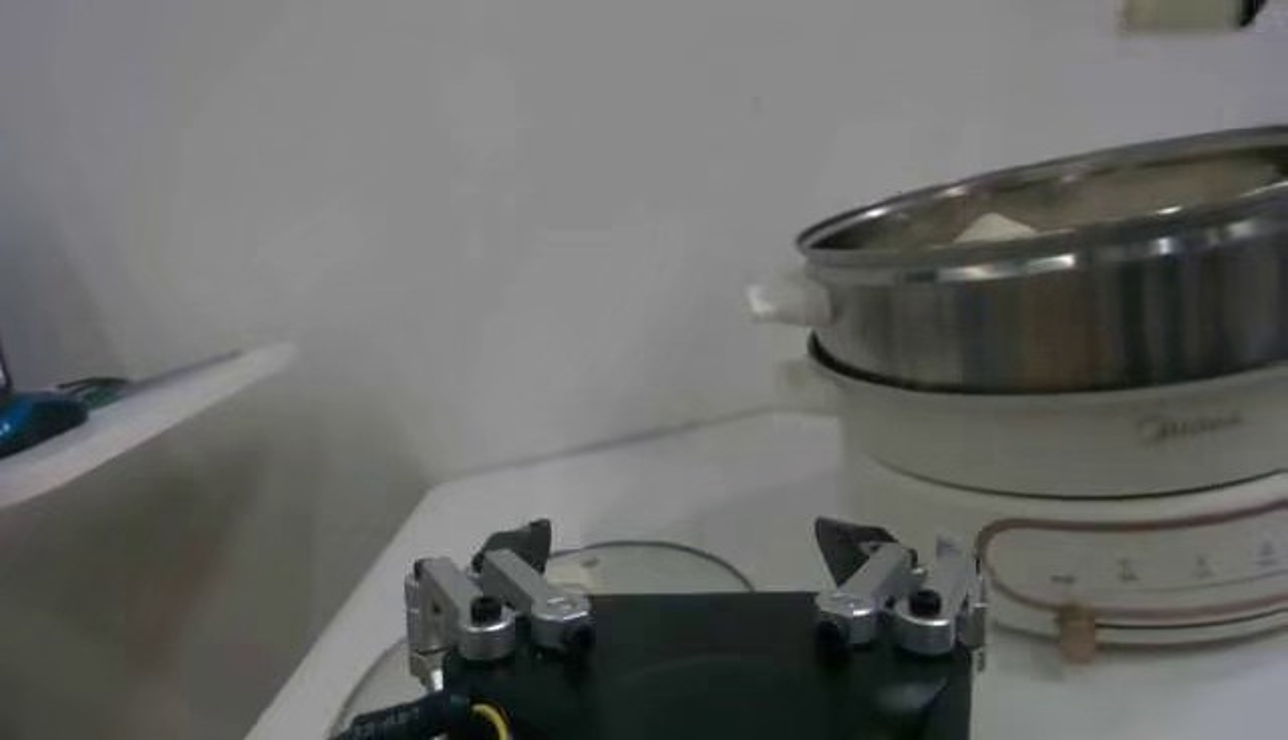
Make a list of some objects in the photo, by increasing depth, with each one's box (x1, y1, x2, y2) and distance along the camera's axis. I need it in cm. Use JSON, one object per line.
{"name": "stainless steel steamer pot", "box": [799, 127, 1288, 394], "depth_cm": 26.1}
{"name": "white electric cooker", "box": [749, 127, 1288, 660], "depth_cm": 28.4}
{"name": "blue object", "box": [0, 392, 89, 458], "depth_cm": 43.8}
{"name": "white food piece", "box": [956, 213, 1036, 241], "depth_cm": 45.8}

